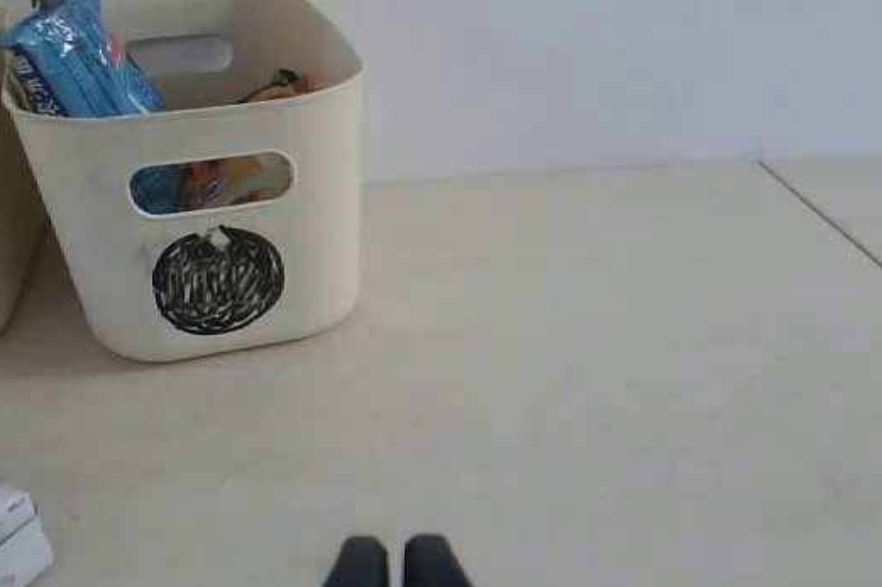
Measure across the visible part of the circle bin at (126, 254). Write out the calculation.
Actual span ≈ 15.7 cm
Edge pixels: (38, 181), (359, 181)
Span in the image = 359 − 38 = 321 px
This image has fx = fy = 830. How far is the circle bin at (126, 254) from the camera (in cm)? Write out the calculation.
Distance from the camera = focal length × actual span ÷ span in the image = 830 × 15.7 ÷ 321 = 40.6 cm
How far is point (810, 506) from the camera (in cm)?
37.1
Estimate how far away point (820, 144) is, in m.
0.68
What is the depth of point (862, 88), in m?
0.65
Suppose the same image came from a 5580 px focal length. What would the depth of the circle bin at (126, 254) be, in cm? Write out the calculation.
Distance from the camera = focal length × actual span ÷ span in the image = 5580 × 15.7 ÷ 321 = 272.9 cm
